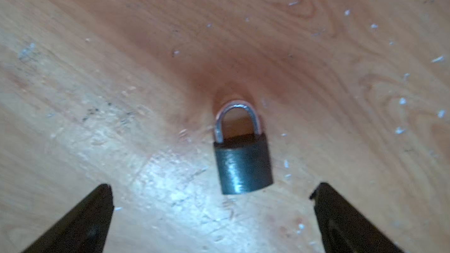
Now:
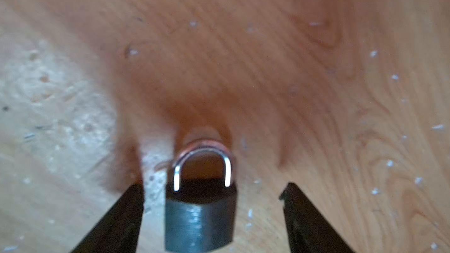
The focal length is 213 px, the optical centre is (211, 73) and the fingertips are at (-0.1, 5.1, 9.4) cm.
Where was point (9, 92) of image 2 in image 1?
[111, 92]
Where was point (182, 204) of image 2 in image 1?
[226, 149]
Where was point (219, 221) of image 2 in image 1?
[257, 160]
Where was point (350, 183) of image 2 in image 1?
[370, 125]
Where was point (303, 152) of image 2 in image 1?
[316, 103]
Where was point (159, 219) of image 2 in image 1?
[214, 172]
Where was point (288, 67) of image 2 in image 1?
[281, 38]
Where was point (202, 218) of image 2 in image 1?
[242, 159]
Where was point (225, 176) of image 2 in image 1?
[255, 128]
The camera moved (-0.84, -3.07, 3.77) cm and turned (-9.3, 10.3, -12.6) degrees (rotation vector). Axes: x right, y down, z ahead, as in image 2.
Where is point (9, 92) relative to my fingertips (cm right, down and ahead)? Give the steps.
Same point in image 1: (111, 92)
Lens distortion: small
Without the rotation = (111, 92) rotated by (9.3, -10.3, 12.6) degrees = (61, 28)
Shift in y = 28 - 92 = -64 px
Pixels from centre = 28 - 73 = -45 px
Depth = (focal length × move down - pixels from centre × move ahead) / shift = (213 × (-3.07) - (-45) × 3.77) / (-64) = (-653.91 - (-169.65)) / (-64) = -484.26 / (-64) = 7.6 cm
Right of the camera = (x - centre x) × depth / focal length = (9 - 211) × 7.6 / 213 = -7.2 cm
Down from the camera = (y - centre y) × depth / focal length = (92 - 73) × 7.6 / 213 = 0.7 cm
From the fingertips = (right, down, depth) - fingertips = (-7.2, 0.7, 7.6) - (-0.1, 5.1, 9.4) = (-7.1, -4.4, -1.8) cm
If I closed now, would that point be between the fingertips? no
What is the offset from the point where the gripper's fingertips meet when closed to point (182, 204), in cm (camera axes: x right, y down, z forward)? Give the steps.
Same point in image 1: (226, 149)
Lens distortion: small
Without the rotation = (226, 149) rotated by (9.3, -10.3, 12.6) degrees = (175, 110)
Shift in y = 110 - 204 = -94 px
Pixels from centre = 110 - 73 = 37 px
Depth = (focal length × move down - pixels from centre × move ahead) / shift = (213 × (-3.07) - 37 × 3.77) / (-94) = (-653.91 - 139.49) / (-94) = -793.4 / (-94) = 8.4 cm
Right of the camera ≈ -1.2 cm
Down from the camera ≈ 4.9 cm
From the fingertips = (right, down, depth) - fingertips = (-1.2, 4.9, 8.4) - (-0.1, 5.1, 9.4) = (-1.1, -0.2, -1.0) cm
If I closed now, would that point be between the fingertips? yes
